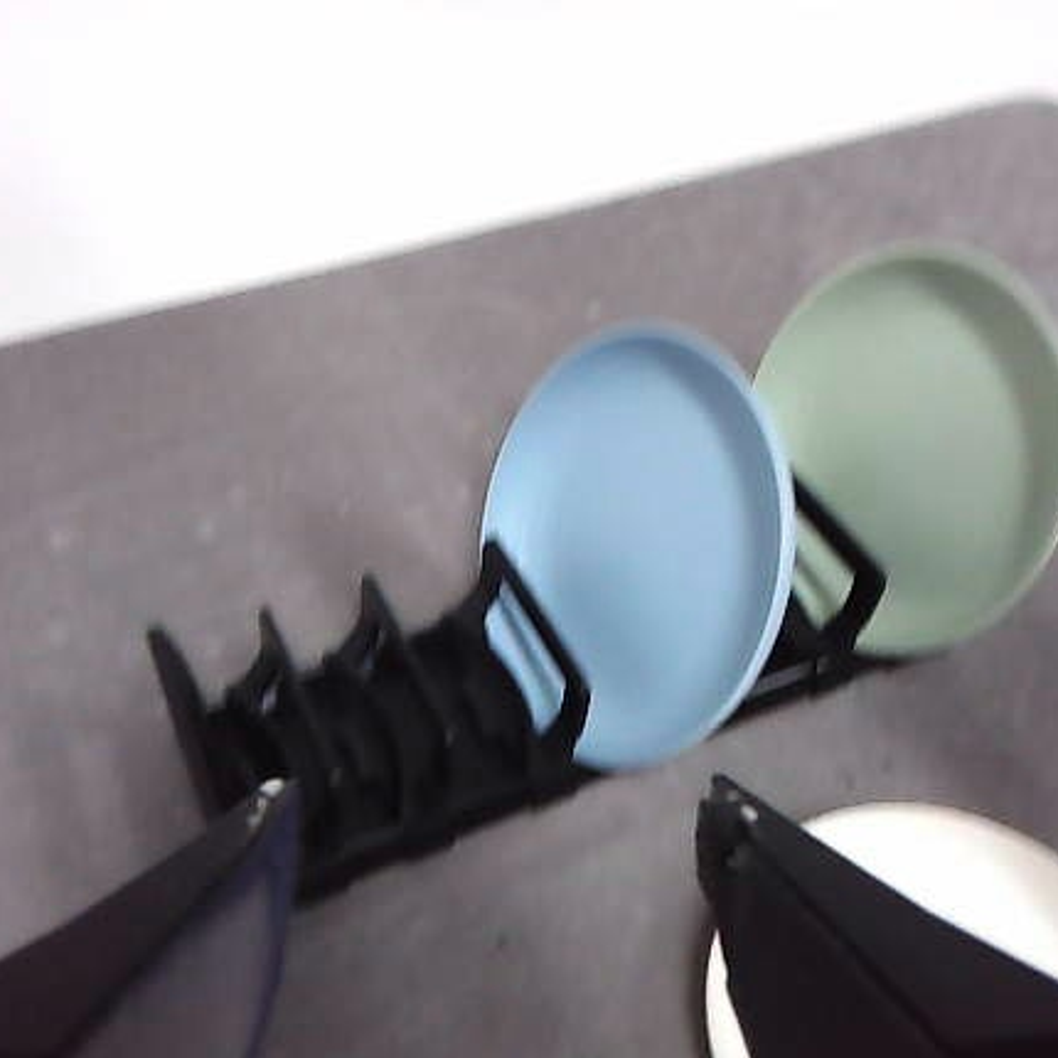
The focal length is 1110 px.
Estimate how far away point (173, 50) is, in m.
0.688
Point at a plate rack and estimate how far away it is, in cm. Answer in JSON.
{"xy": [412, 724], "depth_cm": 55.2}
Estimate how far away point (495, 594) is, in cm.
57.6
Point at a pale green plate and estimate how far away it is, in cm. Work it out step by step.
Pixel: (926, 444)
Edge pixels: (870, 258), (1004, 610)
Apparent span = sqrt((1004 - 870)**2 + (610 - 258)**2) = 377 px
Actual span ~ 19.2 cm
Distance from the camera = focal length * actual span / apparent span = 1110 * 19.2 / 377 = 56.5 cm
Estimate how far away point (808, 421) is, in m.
0.619
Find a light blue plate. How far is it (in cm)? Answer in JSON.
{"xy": [643, 549], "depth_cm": 54.1}
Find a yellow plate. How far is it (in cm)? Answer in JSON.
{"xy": [975, 894], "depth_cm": 51.5}
